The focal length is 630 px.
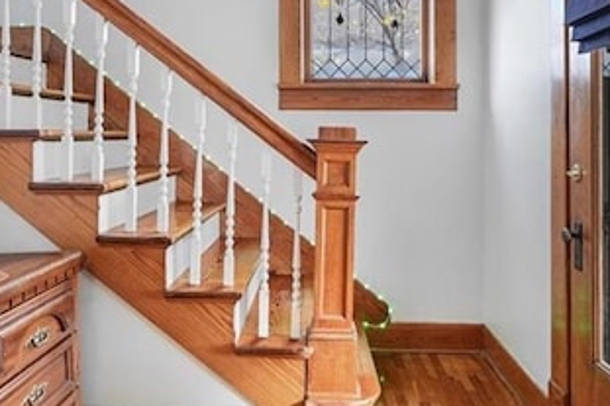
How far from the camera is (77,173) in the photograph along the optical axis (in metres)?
2.79

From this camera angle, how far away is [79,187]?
2.27 m

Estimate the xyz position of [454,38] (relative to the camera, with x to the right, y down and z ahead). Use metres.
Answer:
(0.83, -0.92, 3.49)

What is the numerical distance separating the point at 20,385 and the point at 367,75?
2.45 m

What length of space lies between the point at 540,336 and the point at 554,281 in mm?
334

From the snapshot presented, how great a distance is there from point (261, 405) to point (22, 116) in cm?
146

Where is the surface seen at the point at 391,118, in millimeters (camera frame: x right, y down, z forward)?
(483, -476, 3531)

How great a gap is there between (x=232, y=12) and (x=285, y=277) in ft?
4.91

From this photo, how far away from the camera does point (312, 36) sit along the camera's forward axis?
3.61m

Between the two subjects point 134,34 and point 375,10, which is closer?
point 134,34

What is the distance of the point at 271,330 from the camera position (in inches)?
99.1

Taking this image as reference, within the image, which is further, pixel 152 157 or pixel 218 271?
pixel 152 157

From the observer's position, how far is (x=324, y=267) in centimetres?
227

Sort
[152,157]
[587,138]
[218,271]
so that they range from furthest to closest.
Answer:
[152,157]
[218,271]
[587,138]

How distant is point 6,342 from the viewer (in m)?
1.79

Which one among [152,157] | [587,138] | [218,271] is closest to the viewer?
[587,138]

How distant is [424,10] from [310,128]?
944mm

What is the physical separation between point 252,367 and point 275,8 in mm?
2045

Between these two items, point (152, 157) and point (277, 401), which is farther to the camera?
point (152, 157)

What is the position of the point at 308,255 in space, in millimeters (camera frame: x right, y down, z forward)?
(20, 282, 3439)

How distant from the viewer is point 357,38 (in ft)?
11.8

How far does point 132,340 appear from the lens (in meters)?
2.36

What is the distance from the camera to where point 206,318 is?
2.31 meters
